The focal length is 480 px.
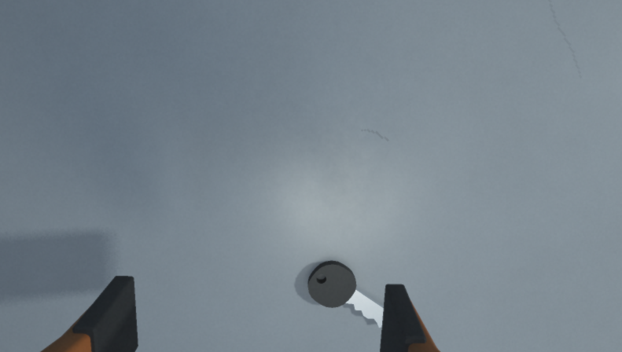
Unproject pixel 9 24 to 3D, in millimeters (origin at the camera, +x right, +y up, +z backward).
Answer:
(-102, 51, -163)

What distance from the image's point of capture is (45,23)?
0.163 meters

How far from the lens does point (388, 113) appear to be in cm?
17.8

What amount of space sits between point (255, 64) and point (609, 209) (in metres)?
0.150

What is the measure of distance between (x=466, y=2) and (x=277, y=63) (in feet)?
0.226

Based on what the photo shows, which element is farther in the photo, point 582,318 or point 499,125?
point 582,318

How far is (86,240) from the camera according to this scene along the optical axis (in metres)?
0.186

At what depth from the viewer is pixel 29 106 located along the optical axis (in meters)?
0.170

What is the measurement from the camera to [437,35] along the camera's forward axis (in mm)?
171

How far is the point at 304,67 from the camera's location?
0.563 feet

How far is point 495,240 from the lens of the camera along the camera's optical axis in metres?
0.195

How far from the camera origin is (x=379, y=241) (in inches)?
7.57

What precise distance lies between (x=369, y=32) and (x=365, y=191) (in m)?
0.059

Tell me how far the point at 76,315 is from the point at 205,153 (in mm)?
87

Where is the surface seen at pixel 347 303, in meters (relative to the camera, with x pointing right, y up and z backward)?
(0.015, -0.053, -0.199)
